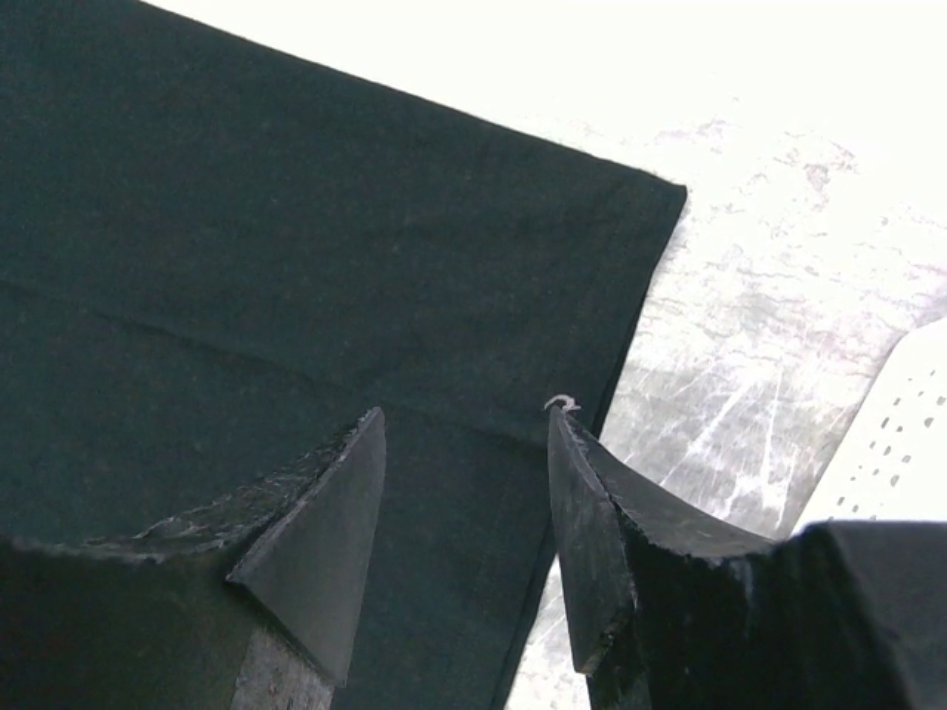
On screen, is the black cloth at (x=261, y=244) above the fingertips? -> yes
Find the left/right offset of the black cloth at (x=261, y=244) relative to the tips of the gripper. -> 3.3 inches left
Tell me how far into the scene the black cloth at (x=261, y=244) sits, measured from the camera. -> 9.1 inches
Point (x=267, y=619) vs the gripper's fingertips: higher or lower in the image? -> lower
